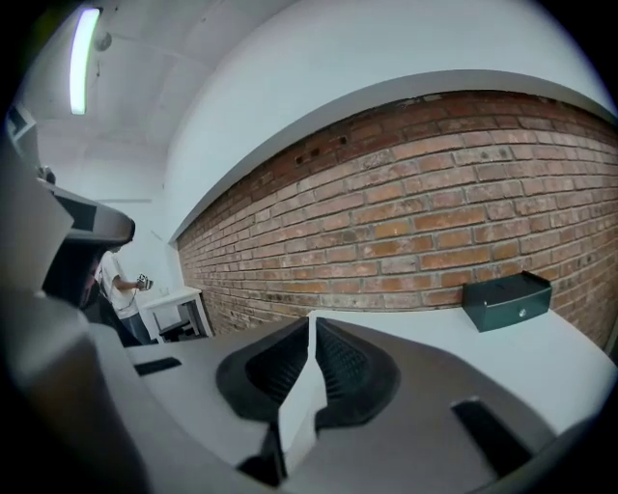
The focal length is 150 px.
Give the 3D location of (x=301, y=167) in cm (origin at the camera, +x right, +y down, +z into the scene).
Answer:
(-3.9, -32.6, 56.1)

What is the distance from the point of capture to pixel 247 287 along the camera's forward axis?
833 millimetres

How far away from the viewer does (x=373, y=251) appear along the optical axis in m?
0.456

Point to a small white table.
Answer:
(178, 298)

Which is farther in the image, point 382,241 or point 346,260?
point 346,260

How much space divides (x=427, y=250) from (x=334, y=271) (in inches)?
12.55

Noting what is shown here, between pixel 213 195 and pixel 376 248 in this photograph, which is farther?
pixel 213 195

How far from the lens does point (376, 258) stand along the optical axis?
17.87 inches

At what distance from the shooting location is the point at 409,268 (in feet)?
1.316

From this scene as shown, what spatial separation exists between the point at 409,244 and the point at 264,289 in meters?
0.704

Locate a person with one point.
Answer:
[116,282]

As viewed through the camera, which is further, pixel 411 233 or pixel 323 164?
pixel 323 164

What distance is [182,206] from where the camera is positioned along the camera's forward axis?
3.389 ft

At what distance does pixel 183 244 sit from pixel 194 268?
0.470 metres

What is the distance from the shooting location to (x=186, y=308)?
5.052 ft

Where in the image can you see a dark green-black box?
(507, 300)

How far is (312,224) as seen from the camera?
56.3 centimetres

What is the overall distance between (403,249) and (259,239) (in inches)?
25.28

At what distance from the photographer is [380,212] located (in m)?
0.432

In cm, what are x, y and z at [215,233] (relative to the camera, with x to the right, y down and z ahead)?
(-72.5, -9.1, 99.2)
